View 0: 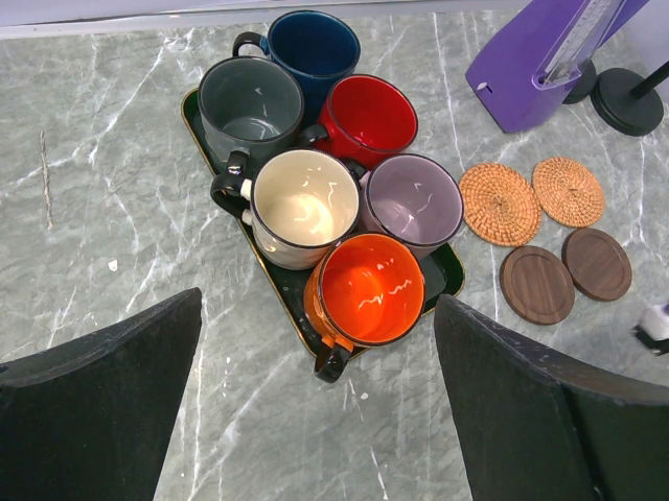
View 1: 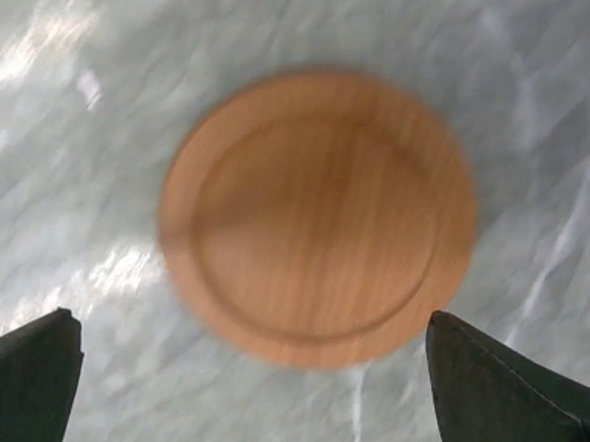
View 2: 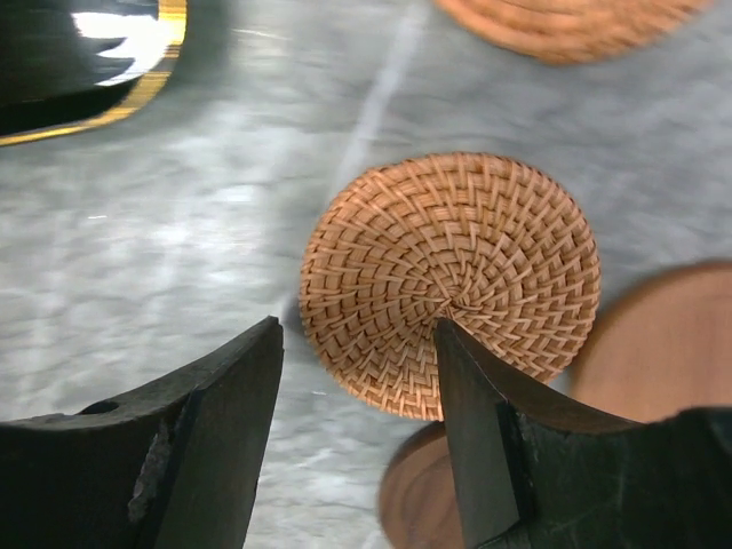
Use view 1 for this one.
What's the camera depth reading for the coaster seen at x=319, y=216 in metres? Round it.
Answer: 0.17m.
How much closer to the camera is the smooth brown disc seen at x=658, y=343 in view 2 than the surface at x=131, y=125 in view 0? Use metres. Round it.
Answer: 0.26m.
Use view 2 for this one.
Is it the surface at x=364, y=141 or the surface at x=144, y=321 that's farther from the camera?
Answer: The surface at x=144, y=321.
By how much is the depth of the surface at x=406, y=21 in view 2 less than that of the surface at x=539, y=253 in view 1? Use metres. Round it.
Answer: 0.06m.
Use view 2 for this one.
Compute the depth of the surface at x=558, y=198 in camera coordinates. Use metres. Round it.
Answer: 0.14m.
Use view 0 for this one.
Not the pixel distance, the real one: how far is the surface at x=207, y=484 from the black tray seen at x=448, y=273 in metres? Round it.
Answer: 0.29m.
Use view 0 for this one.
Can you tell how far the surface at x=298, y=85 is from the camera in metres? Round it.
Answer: 0.36m.
